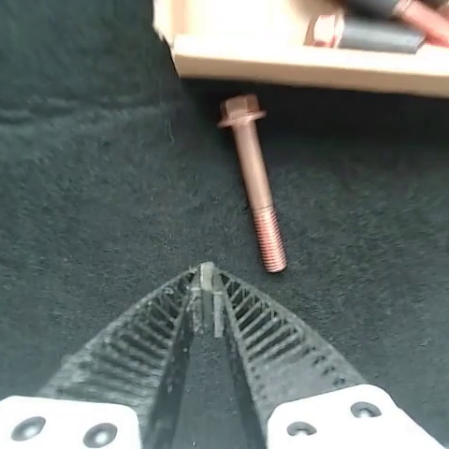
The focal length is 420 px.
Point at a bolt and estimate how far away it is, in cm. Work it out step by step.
Position in the image: (253, 182)
Edge pixels: (238, 96), (262, 265)
Span in the image = √((262 - 238)² + (265 - 96)²) = 171 px
Physical span ≈ 7.0 cm
Distance from the camera = focal length · physical span / span in the image = 420 · 7.0 / 171 = 17.2 cm
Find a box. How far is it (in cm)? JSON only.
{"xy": [351, 71], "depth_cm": 14.3}
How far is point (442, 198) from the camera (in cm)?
18.4
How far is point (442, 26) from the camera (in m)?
0.166
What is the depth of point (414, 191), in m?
0.183
